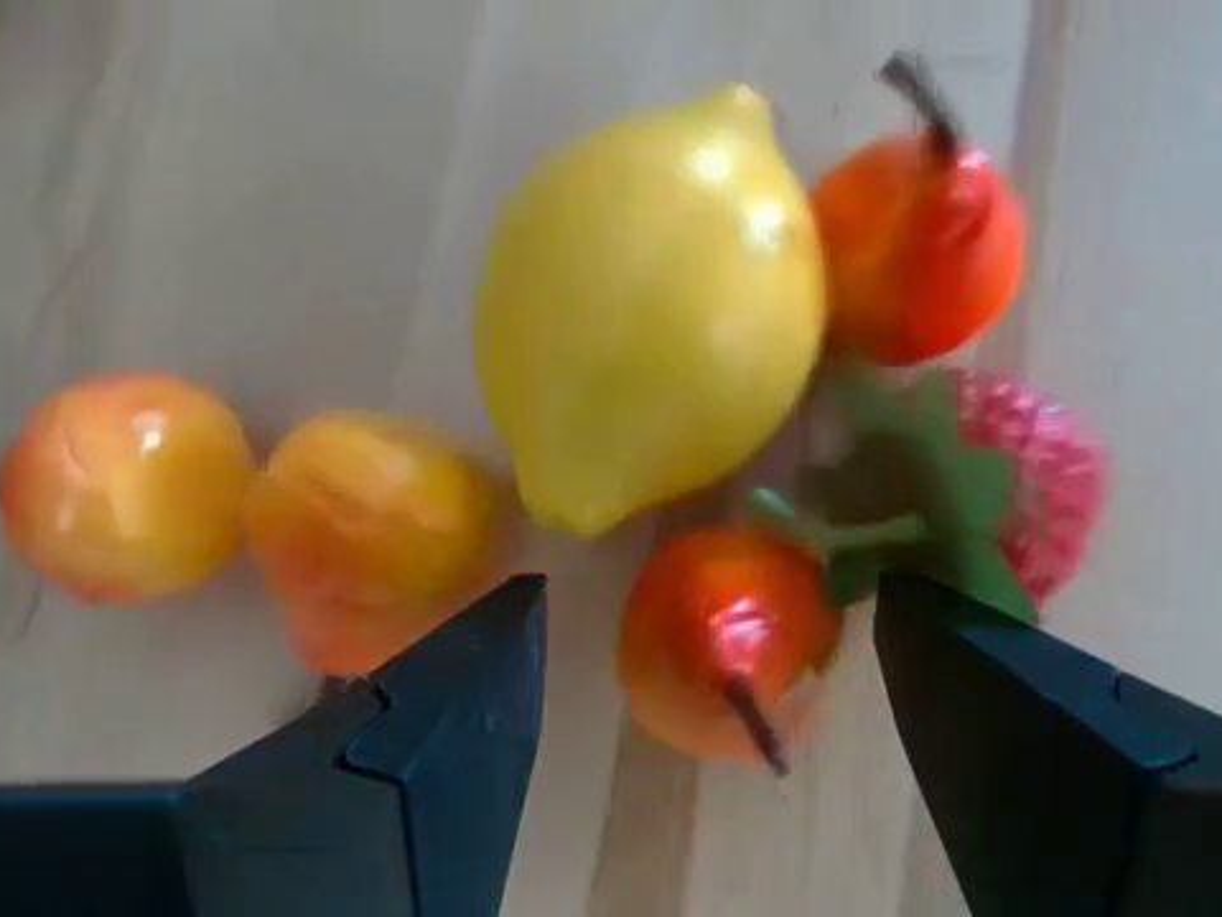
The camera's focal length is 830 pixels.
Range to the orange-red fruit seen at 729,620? 9.5 cm.
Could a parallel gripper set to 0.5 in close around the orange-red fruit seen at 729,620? No.
